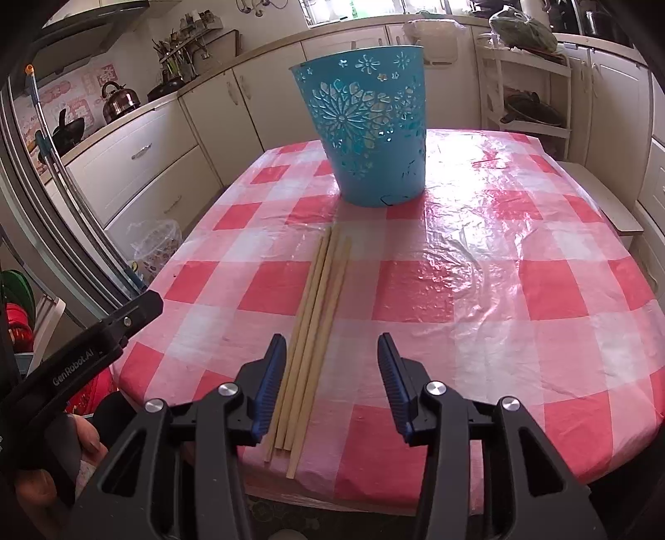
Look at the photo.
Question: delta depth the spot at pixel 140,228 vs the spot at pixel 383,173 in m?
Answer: 0.588

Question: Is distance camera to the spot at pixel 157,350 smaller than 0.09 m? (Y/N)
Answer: N.

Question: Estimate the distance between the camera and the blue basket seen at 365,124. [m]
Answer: 0.184

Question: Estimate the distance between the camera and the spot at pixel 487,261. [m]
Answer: 0.172

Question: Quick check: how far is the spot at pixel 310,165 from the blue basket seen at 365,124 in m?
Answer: 0.201

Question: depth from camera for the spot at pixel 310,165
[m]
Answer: 0.370

